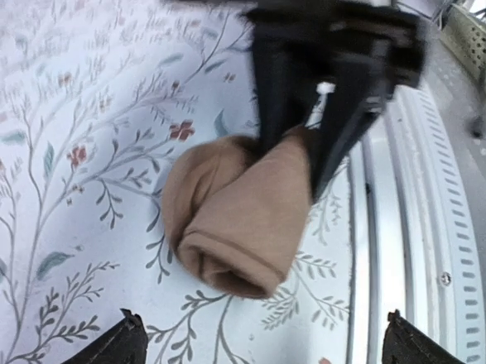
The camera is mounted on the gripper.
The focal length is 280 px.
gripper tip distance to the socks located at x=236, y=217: 4.7 cm
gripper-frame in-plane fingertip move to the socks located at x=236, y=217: left by 1.1 cm; up by 3.0 cm
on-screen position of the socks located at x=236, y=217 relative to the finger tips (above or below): above
